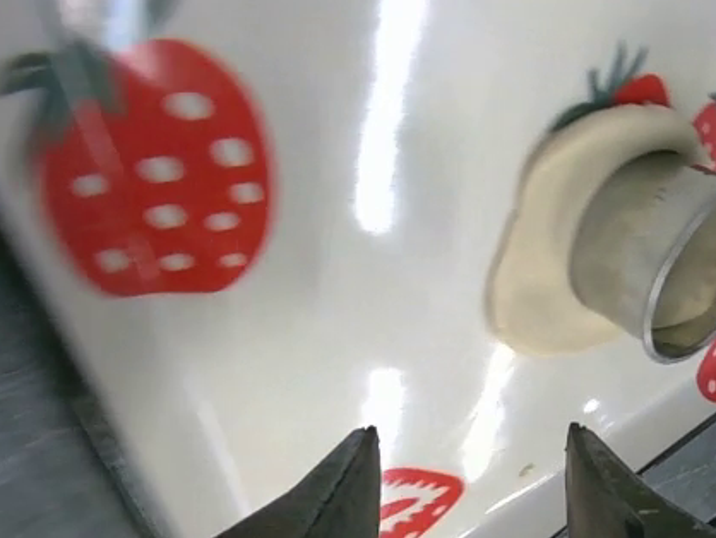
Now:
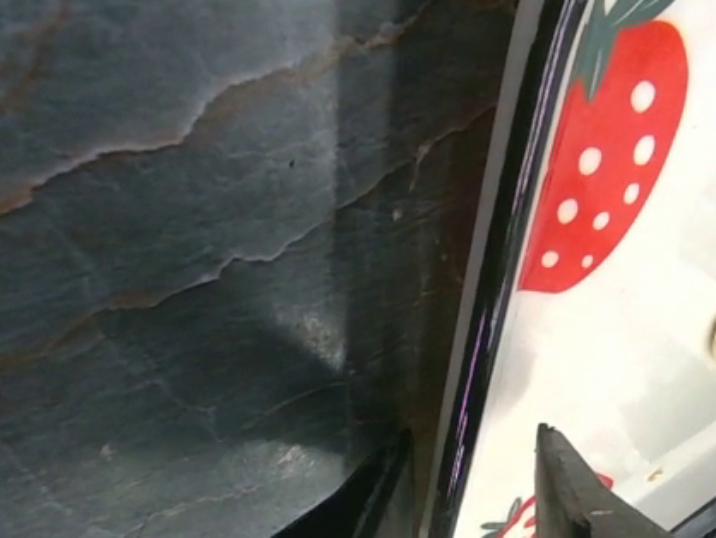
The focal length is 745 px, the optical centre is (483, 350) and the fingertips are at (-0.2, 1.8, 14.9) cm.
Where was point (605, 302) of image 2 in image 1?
[301, 294]
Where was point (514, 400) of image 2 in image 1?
[240, 403]
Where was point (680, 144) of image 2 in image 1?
[283, 141]
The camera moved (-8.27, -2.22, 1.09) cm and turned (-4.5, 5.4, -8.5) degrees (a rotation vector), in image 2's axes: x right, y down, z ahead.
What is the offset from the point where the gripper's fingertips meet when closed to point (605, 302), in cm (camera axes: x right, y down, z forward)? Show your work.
Match in image 1: (301, 294)
Lens distortion: small
Corrected for the turn = (301, 294) rotated by (4.5, -5.4, 8.5) degrees = (238, 200)
Disparity in x = 238 - 605 = -367 px
Pixels from centre = 238 - 483 = -245 px
Depth = (focal length * move right - pixels from centre * move ahead) / disparity = (745 * (-8.27) - (-245) * 1.09) / (-367) = (-6161.15 - (-267.05)) / (-367) = -5894.1 / (-367) = 16.1 cm
Right of the camera = (x - centre x) * depth / focal length = (605 - 483) * 16.1 / 745 = 2.6 cm
Down from the camera = (y - centre y) * depth / focal length = (302 - 350) * 16.1 / 745 = -1.0 cm
Offset = (right, down, depth) - fingertips = (2.6, -1.0, 16.1) - (-0.2, 1.8, 14.9) = (2.8, -2.8, 1.2) cm
Would the fingertips close on that exact spot? no
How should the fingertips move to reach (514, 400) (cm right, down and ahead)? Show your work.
Match in image 1: (240, 403)
Lens distortion: small
Corrected for the turn = (240, 403) rotated by (4.5, -5.4, 8.5) degrees = (159, 302)
Disparity in x = 159 - 514 = -355 px
Pixels from centre = 159 - 483 = -324 px
Depth = (focal length * move right - pixels from centre * move ahead) / disparity = (745 * (-8.27) - (-324) * 1.09) / (-355) = (-6161.15 - (-353.16)) / (-355) = -5807.99 / (-355) = 16.4 cm
Right of the camera = (x - centre x) * depth / focal length = (514 - 483) * 16.4 / 745 = 0.7 cm
Down from the camera = (y - centre y) * depth / focal length = (400 - 350) * 16.4 / 745 = 1.1 cm
Offset = (right, down, depth) - fingertips = (0.7, 1.1, 16.4) - (-0.2, 1.8, 14.9) = (0.9, -0.7, 1.5) cm
Would the fingertips close on that exact spot? maybe
